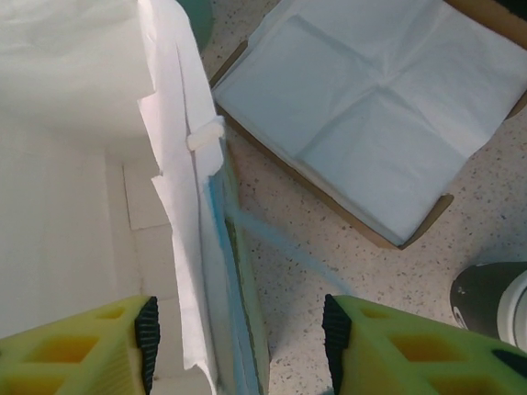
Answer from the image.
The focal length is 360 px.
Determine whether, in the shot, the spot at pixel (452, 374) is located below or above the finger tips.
below
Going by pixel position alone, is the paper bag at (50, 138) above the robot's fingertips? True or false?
true
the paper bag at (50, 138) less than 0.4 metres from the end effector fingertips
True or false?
true
